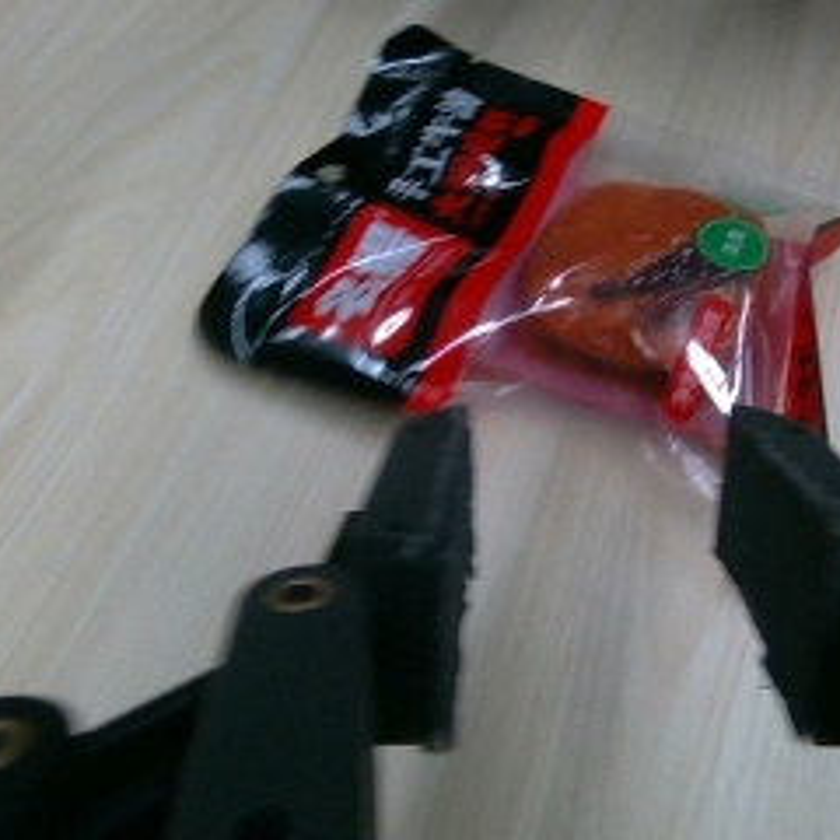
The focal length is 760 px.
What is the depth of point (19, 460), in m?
0.17
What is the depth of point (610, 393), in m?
0.18
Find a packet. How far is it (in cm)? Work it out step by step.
Pixel: (512, 239)
Edge pixels: (285, 181), (816, 347)
Size in pixels = sqrt((816 - 285)**2 + (347 - 181)**2) = 556 px
True size ~ 14.1 cm
Distance from the camera = focal length * true size / size in pixels = 760 * 14.1 / 556 = 19.3 cm
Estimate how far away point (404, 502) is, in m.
0.08
